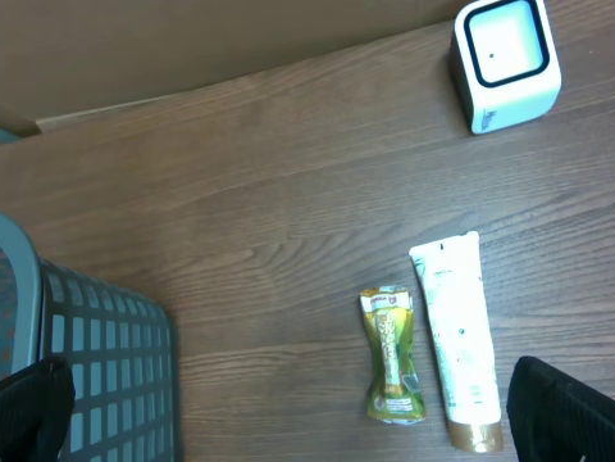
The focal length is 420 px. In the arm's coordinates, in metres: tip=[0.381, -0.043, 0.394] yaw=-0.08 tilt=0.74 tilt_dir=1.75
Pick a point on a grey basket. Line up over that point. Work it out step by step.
Grey basket: at (24, 282)
Spot straight below the gripper: (363, 349)
Offset right in the picture ≈ -0.202 m
Offset up in the picture ≈ 0.042 m
Picture right, in the arm's axes = (cos(yaw), sin(yaw)) = (cos(-0.08), sin(-0.08)) = (0.997, -0.080)
Picture up, in the arm's axes = (-sin(yaw), cos(yaw)) = (0.080, 0.997)
Move = offset right × picture right + offset up × picture up = -0.202 × (0.997, -0.080) + 0.042 × (0.080, 0.997) = (-0.198, 0.058) m
Goal = tip + move = (0.381, -0.043) + (-0.198, 0.058) = (0.183, 0.015) m
Distance to move = √((-0.198)² + 0.058²) = 0.206 m
Lined up before moving (within 0.02 m)? 0.206 ≥ 0.02, so no
